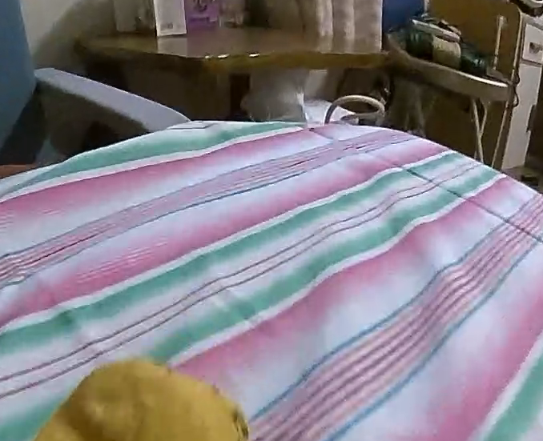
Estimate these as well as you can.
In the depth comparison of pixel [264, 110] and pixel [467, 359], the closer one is pixel [467, 359].
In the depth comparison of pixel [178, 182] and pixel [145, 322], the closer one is pixel [145, 322].
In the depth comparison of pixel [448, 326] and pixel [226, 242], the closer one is pixel [448, 326].
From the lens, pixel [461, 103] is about 174.0 cm away.
